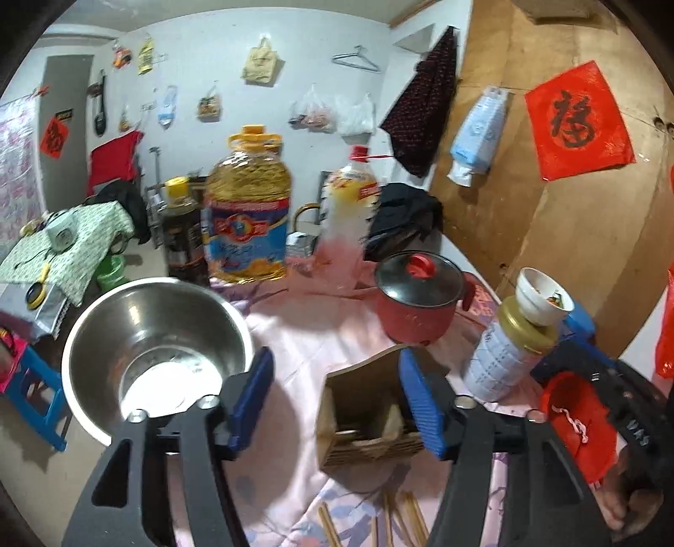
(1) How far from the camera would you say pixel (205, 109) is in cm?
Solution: 166.8 centimetres
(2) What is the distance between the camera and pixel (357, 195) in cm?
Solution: 42.2 centimetres
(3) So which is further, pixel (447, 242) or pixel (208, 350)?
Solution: pixel (447, 242)
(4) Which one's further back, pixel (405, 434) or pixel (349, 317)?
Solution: pixel (349, 317)
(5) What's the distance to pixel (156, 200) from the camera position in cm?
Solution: 173.7 centimetres
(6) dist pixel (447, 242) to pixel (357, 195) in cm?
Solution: 74.1 centimetres
